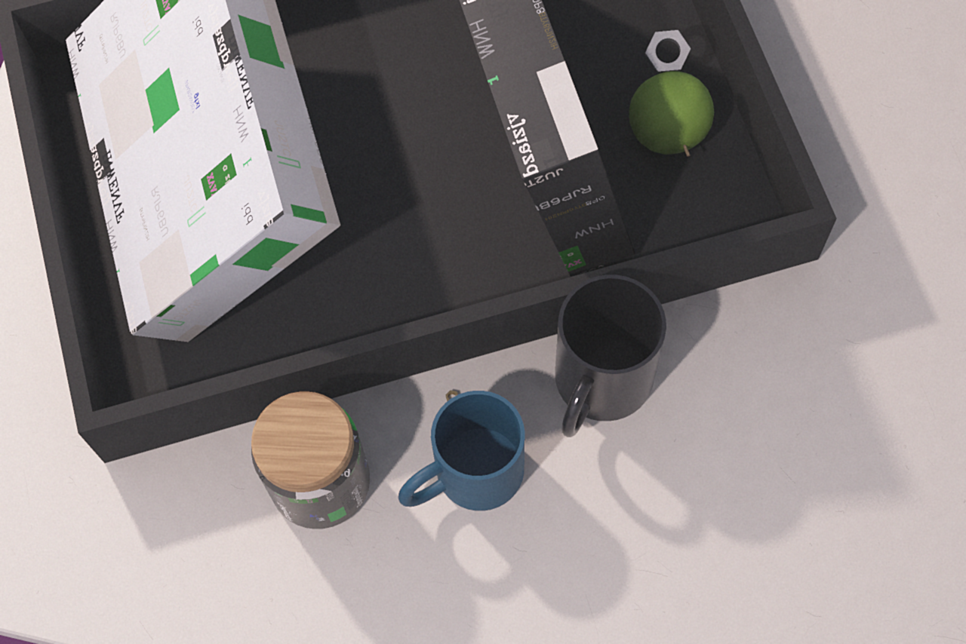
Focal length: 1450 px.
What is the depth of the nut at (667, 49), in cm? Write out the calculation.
Actual span ≈ 3.8 cm
Edges: (657, 72), (677, 30)
Span in pixels = sqrt((677 - 657)^2 + (72 - 30)^2) = 47 px
Distance from the camera = focal length * actual span / span in pixels = 1450 * 3.8 / 47 = 117.2 cm
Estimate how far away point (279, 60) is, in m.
1.119
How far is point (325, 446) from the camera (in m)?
1.030
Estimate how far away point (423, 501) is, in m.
1.099
